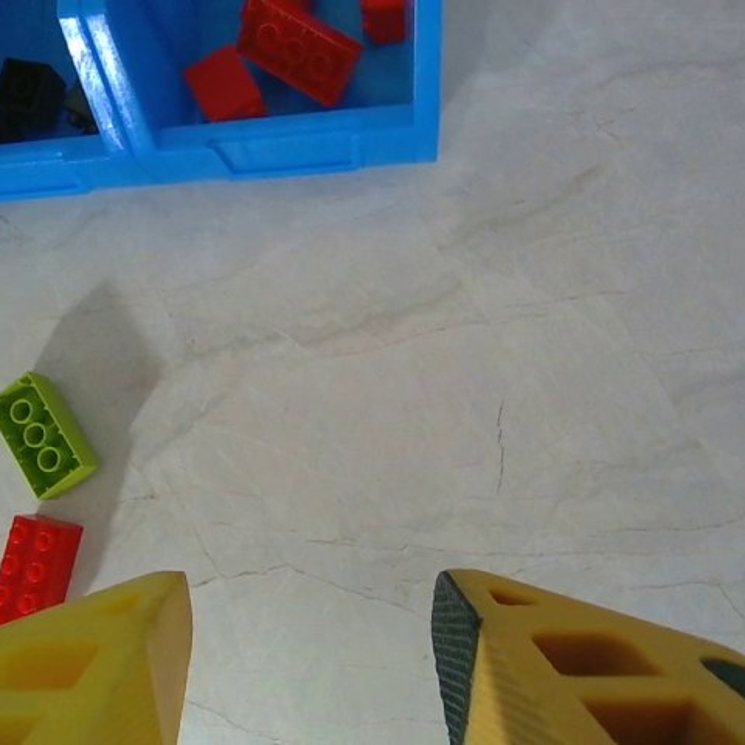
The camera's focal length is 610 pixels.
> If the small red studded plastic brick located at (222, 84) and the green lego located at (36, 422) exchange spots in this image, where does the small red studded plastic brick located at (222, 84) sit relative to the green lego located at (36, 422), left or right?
Left.
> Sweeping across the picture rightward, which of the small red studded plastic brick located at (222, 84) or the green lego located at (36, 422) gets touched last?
The small red studded plastic brick.
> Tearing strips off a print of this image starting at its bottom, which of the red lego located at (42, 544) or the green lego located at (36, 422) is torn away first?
The red lego.
